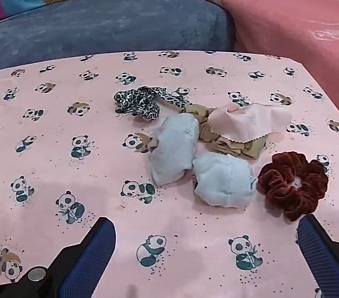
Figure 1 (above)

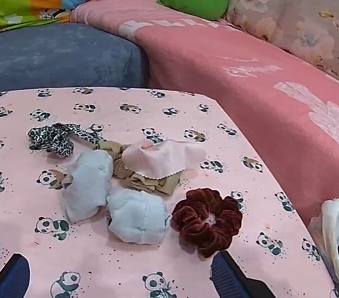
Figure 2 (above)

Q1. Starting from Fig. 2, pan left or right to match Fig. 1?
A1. left

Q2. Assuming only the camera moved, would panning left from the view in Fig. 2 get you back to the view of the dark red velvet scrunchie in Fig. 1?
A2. yes

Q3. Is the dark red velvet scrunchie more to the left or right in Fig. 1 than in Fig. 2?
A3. right

